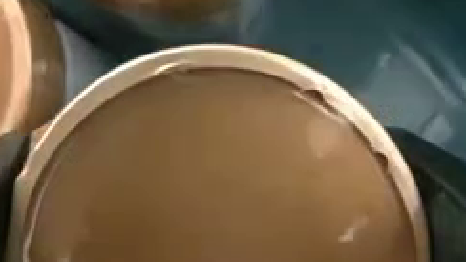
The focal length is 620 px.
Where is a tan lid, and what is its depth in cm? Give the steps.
Position in the image: (218, 241)
Endpoints: (14, 219), (423, 221)
Apparent size = sqrt((423 - 14)**2 + (221 - 219)**2) = 409 px
Physical size ~ 5.5 cm
Distance = focal length * physical size / apparent size = 620 * 5.5 / 409 = 8.3 cm
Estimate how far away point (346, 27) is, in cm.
21.8
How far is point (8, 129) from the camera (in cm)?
11.5
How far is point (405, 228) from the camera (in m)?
0.083
